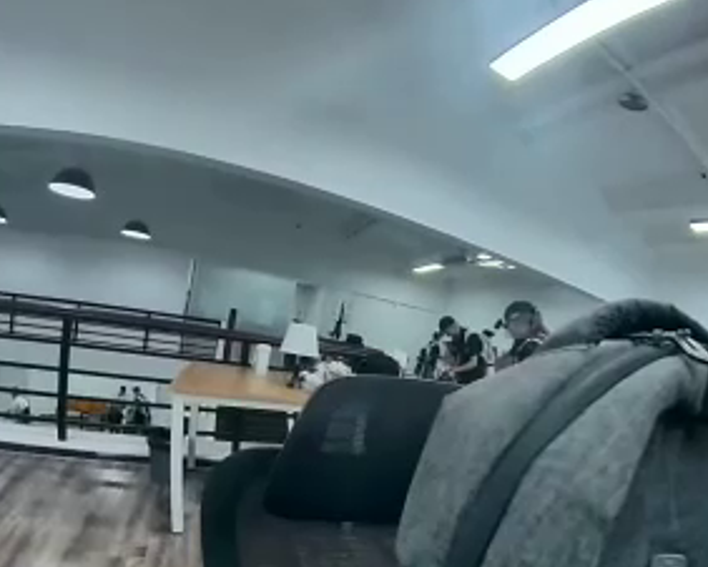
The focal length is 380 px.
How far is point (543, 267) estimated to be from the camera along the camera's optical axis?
4.059 metres

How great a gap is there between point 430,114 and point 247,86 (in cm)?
165.1

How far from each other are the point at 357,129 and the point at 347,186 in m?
0.541

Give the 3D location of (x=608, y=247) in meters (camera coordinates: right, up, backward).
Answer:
(3.335, 0.662, -4.408)

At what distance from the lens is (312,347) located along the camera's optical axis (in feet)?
7.556

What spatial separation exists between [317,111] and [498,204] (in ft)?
6.517

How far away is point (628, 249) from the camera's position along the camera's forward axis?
453.1 centimetres

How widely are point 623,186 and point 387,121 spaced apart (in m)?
2.950

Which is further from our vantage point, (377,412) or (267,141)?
(267,141)

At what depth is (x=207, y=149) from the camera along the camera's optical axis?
10.298ft

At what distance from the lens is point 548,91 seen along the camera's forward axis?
323.1cm

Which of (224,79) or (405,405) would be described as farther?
(224,79)

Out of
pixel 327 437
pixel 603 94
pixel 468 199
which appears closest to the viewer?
pixel 327 437

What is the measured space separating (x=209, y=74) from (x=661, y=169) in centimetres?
442.6

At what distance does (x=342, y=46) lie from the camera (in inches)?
135.17

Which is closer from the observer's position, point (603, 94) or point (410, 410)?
point (410, 410)

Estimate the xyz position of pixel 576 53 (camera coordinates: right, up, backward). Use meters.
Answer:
(1.638, 2.030, -2.691)

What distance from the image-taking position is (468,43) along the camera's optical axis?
3130 mm

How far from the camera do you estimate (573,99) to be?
313.0cm

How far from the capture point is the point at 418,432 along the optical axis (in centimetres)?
43.7

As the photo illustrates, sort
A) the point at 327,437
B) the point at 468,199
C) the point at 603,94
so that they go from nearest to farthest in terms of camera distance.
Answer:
1. the point at 327,437
2. the point at 603,94
3. the point at 468,199

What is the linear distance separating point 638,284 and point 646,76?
3.335m

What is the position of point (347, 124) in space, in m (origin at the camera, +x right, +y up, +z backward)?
(-0.100, 1.403, -3.468)
